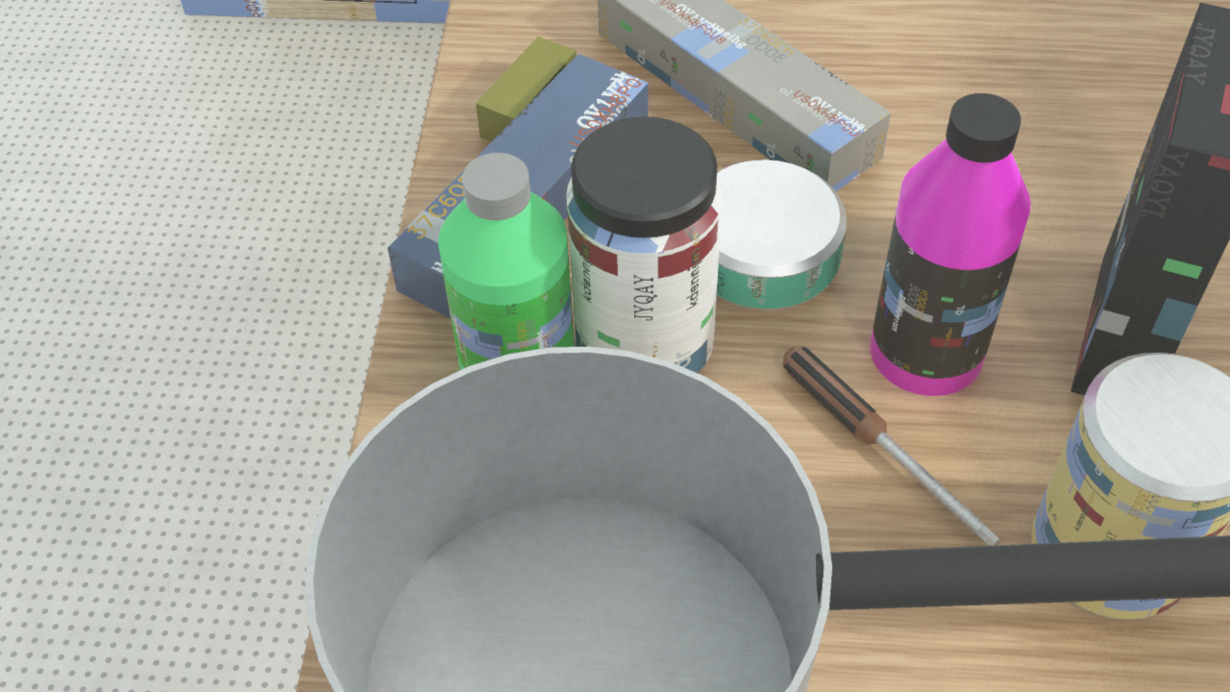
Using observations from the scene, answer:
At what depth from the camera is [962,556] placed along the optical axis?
531 mm

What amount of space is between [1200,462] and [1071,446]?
54 mm

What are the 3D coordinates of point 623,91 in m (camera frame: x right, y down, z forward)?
(0.005, -0.146, 0.818)

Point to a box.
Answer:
(1168,212)

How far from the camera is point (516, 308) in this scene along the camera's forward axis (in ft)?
2.199

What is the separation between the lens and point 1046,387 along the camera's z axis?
730 millimetres

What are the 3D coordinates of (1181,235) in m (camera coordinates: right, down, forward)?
(0.248, -0.048, 0.624)

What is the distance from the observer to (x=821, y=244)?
2.448ft

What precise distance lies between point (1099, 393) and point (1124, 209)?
173 millimetres

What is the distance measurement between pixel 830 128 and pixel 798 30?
5.30 inches

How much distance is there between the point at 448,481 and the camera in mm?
644

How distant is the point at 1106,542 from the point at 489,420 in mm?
261

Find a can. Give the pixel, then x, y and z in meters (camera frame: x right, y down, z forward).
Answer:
[777, 234], at (0.086, -0.058, 0.751)

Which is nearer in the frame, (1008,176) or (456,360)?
(1008,176)

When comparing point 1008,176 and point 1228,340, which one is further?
point 1228,340

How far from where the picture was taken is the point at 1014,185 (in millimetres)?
634

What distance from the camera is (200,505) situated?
1532 millimetres

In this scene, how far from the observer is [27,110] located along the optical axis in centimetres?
191.8

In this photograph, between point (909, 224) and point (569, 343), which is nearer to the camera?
point (909, 224)
